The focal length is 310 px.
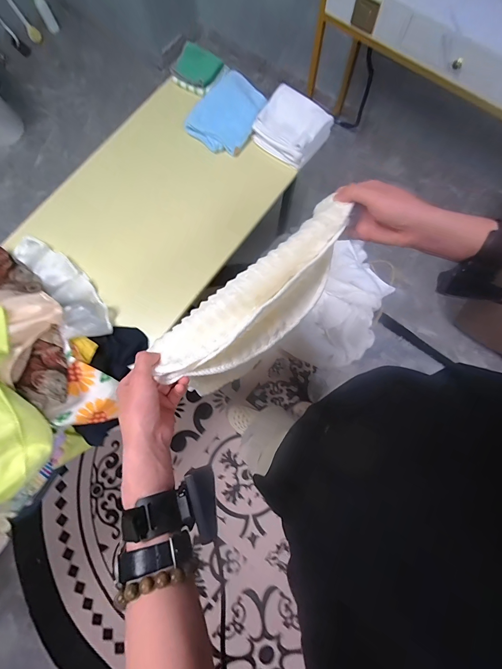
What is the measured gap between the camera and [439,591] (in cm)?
28.3

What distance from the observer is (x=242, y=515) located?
134.3 cm

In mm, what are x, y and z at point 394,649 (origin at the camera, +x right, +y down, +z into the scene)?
(115, 253, 250)

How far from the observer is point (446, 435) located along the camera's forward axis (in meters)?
0.35

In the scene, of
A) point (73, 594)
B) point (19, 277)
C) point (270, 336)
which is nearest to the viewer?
point (270, 336)

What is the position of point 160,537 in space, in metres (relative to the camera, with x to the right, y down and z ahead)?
(-0.083, 0.186, 0.286)

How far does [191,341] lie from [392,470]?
0.28m

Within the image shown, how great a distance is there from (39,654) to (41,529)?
448 mm

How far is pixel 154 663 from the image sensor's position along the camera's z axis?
0.776 feet

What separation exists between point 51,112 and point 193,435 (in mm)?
2136

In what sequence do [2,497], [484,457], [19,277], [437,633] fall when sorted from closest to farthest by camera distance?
1. [437,633]
2. [484,457]
3. [2,497]
4. [19,277]

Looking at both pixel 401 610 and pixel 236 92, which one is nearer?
pixel 401 610

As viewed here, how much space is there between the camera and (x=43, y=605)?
126.6 cm

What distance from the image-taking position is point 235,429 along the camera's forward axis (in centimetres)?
137.6

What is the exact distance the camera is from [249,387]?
149.4 centimetres

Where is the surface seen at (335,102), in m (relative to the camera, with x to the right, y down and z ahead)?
(0.505, -1.392, 1.863)

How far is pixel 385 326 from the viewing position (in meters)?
1.55

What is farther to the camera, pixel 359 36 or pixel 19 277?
pixel 359 36

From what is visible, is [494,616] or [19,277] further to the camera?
[19,277]

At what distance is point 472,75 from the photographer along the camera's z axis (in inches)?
39.86

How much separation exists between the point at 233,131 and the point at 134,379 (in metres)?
0.82

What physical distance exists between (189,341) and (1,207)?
1.98m

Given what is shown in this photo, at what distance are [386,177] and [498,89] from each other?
89.3 cm
